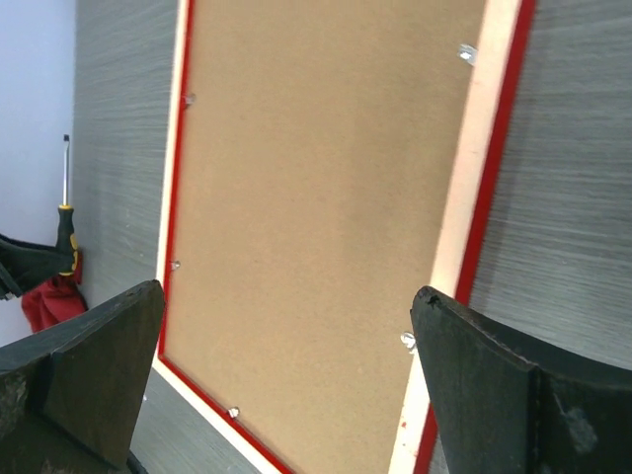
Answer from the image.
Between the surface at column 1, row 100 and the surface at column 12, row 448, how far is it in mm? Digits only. 839
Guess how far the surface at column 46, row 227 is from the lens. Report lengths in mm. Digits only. 788
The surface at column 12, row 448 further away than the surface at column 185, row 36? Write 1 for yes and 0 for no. 0
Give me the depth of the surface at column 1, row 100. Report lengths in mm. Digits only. 697
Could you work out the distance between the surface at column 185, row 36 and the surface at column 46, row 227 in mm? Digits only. 559
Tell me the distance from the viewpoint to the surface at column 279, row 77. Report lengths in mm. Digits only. 349
